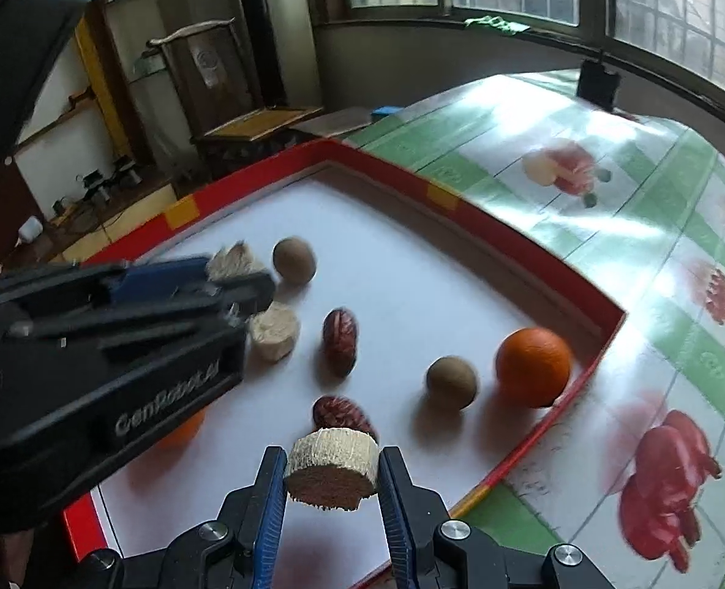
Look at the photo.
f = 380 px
Which one is deeper in the image, the pale chunk at (274, 332) or pixel (520, 237)? Tell me briefly.
Pixel (520, 237) lies farther out.
Which one is closer up, the flat cut slice at (332, 466) or pixel (266, 185)? Tell me briefly.
Closer: the flat cut slice at (332, 466)
I'm wondering how far the pale chunk at (274, 332) is from the flat cut slice at (332, 466). Tell me briefly.
About 8.6 cm, straight-line.
What's the range from the camera to pixel (205, 303)? Tell me briefly.
About 10.4 cm from the camera.
Need the farther of pixel (217, 128) and pixel (87, 319) from the camera. Tell me briefly.
Pixel (217, 128) lies farther out.
Which is the closer of the two, pixel (357, 285) or pixel (239, 547)? Tell me briefly.
Pixel (239, 547) is nearer the lens.
Can you estimate how far pixel (87, 319) is from pixel (205, 303)? Tell me briefly.
About 3.6 cm, straight-line.
